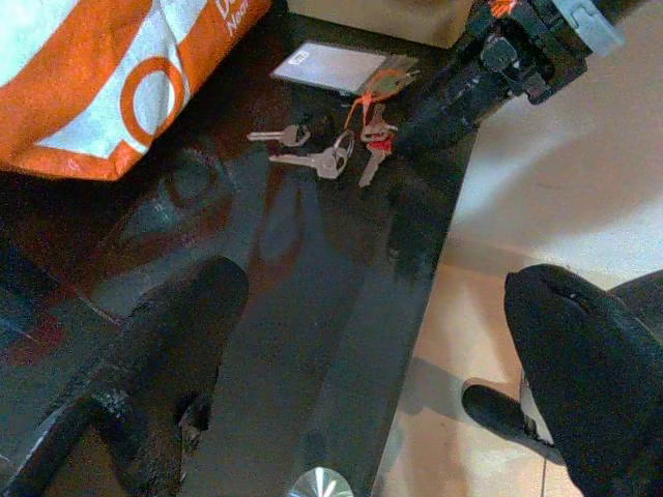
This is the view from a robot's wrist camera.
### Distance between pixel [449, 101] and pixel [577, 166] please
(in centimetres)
approx 48.9 centimetres

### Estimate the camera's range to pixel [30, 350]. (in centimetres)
Maybe 22.4 centimetres.

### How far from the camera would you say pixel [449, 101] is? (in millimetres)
Estimated at 219 millimetres.

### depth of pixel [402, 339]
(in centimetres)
It's roughly 21.1 centimetres from the lens.

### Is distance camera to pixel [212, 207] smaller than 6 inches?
No.

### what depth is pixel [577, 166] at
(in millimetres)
609 millimetres or so.

